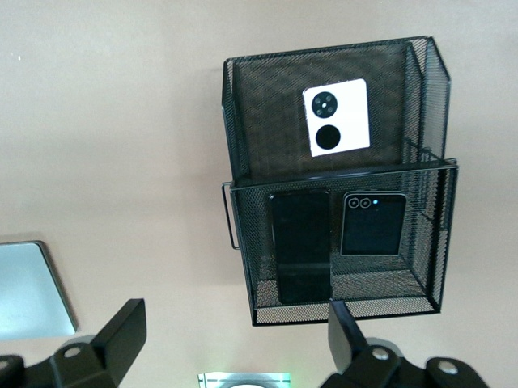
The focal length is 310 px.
Ranking the objects by how close they appear to the image's bottom edge, closest first, does the lilac-white phone at 336,118 rank above the long black phone at 299,245?
(A) yes (B) no
Answer: B
Taking image rows numbered from the bottom, is the row of the long black phone at 299,245 minus the row of the lilac-white phone at 336,118 negative or positive?
(A) negative (B) positive
Answer: A
